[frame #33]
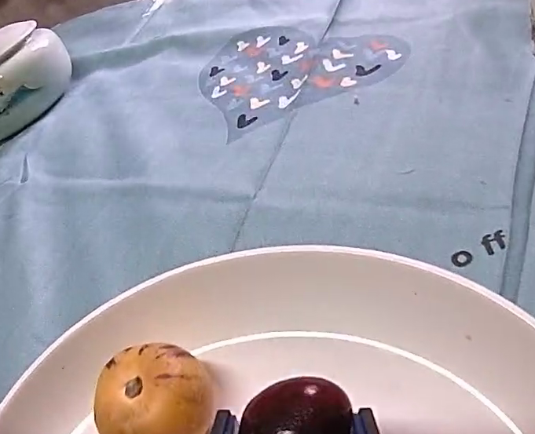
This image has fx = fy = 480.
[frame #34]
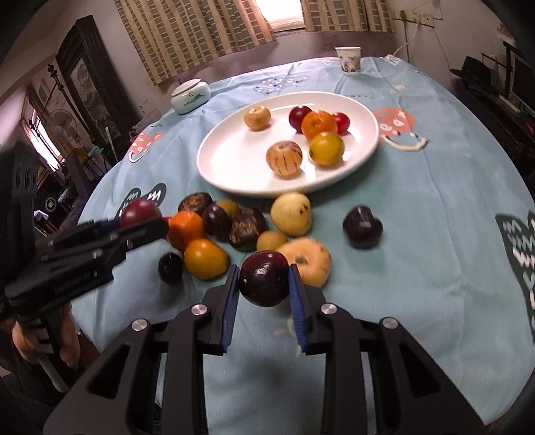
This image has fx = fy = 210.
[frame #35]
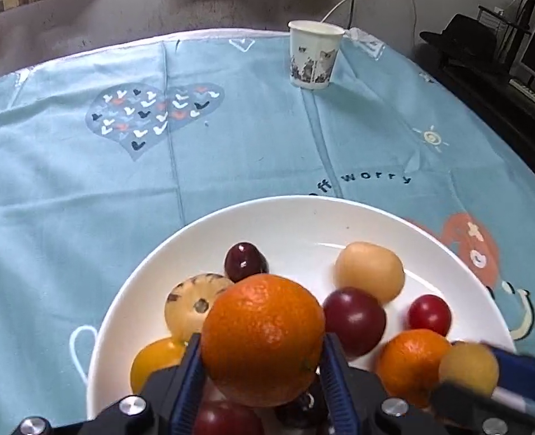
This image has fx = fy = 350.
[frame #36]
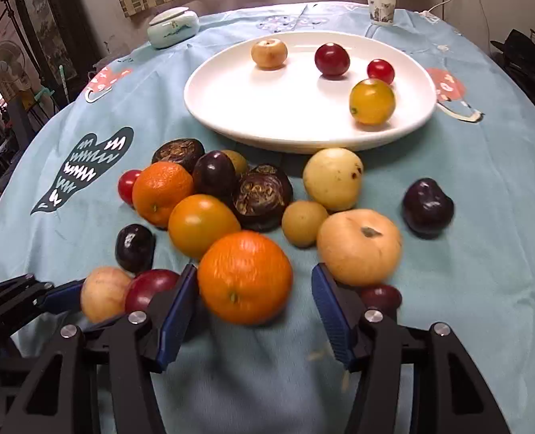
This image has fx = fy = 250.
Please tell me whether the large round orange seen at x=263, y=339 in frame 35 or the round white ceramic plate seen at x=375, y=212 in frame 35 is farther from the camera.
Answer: the round white ceramic plate
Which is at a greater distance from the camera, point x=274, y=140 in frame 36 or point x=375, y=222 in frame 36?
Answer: point x=274, y=140 in frame 36
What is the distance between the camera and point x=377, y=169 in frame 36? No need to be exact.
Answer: 17 cm
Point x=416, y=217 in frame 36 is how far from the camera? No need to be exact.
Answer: 13 cm
